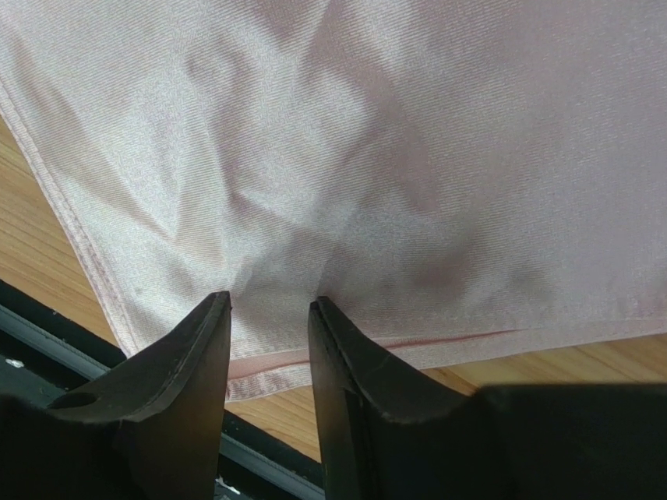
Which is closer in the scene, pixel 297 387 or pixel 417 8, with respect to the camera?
pixel 417 8

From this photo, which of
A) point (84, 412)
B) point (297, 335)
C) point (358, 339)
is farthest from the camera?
point (297, 335)

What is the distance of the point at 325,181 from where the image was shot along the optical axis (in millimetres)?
131

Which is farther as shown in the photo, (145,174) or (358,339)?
(145,174)

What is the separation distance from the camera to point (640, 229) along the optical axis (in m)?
0.12

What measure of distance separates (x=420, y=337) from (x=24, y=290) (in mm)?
142

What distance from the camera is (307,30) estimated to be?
0.11 meters

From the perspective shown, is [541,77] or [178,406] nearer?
[178,406]

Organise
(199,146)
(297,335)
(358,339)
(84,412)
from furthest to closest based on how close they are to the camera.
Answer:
(297,335)
(199,146)
(358,339)
(84,412)

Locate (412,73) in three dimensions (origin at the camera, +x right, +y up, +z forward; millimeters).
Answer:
(17, 40, 116)

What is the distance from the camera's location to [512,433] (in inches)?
1.32

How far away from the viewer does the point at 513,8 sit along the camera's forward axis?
0.349 ft

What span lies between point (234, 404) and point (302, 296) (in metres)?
0.06

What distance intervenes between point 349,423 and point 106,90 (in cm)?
10.7

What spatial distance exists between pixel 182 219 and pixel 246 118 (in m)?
0.04

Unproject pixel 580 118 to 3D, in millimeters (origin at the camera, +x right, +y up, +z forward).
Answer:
(53, 28, 115)

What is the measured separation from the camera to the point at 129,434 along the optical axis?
0.05 meters

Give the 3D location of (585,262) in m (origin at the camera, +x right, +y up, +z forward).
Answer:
(0.061, -0.003, 0.130)

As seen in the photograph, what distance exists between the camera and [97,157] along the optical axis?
139mm

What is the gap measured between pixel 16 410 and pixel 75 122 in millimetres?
123

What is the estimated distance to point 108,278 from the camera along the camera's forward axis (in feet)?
0.52

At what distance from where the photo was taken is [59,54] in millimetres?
125
